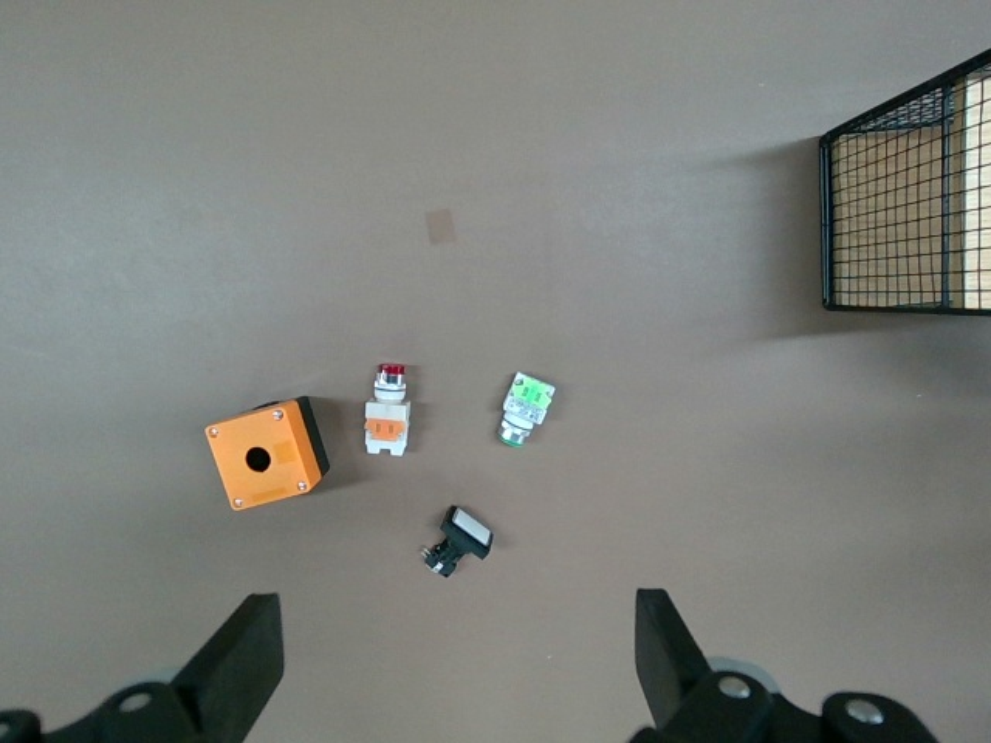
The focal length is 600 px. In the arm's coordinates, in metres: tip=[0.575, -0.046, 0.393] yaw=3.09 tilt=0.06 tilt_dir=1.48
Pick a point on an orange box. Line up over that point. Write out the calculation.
Orange box: at (270, 455)
Where the gripper would land: (490, 382)
Error right in the picture ≈ -0.190 m
Error up in the picture ≈ -0.053 m
Picture right, in the arm's axes = (cos(yaw), sin(yaw)) = (cos(3.09), sin(3.09)) = (-0.999, 0.052)
Picture up, in the arm's axes = (-sin(yaw), cos(yaw)) = (-0.052, -0.999)
Move = error right · picture right + error up · picture up = -0.190 · (-0.999, 0.052) + (-0.053) · (-0.052, -0.999) = (0.193, 0.043) m
New position = tip + move = (0.575, -0.046) + (0.193, 0.043) = (0.768, -0.003) m
Distance to move = √(0.193² + 0.043²) = 0.198 m
Lined up to begin with (within 0.02 m)? 0.198 ≥ 0.02, so no
